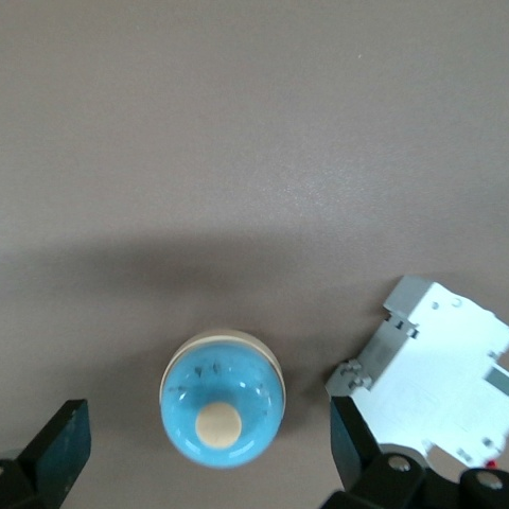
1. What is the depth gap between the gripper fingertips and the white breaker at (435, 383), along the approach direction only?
Estimated 0.5 inches.
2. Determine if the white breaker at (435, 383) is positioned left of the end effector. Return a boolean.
False
